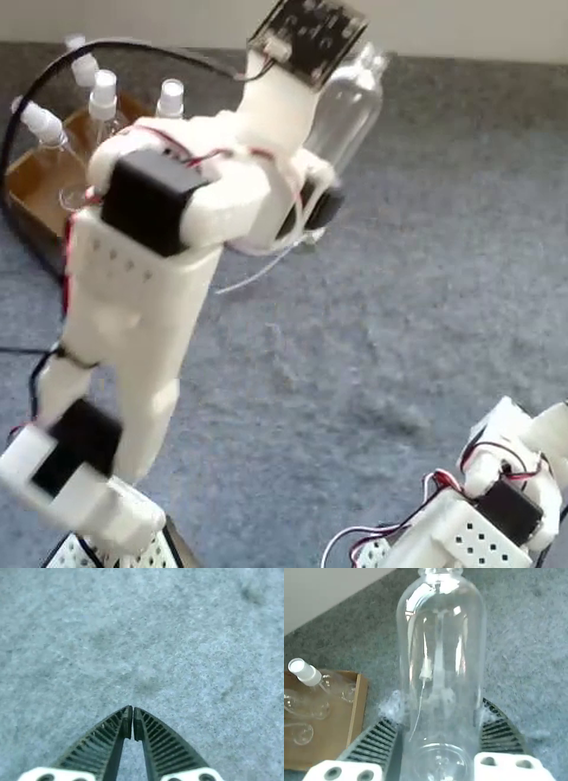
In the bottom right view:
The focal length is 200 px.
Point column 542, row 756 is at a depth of 0.300 m.
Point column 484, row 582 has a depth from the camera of 0.397 m.
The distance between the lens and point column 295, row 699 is 0.362 m.
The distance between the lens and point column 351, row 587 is 0.404 m.
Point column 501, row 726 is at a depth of 0.096 m.
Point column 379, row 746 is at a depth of 0.089 m.
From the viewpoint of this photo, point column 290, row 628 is 0.402 m away.
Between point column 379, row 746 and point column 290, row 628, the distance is 0.420 m.
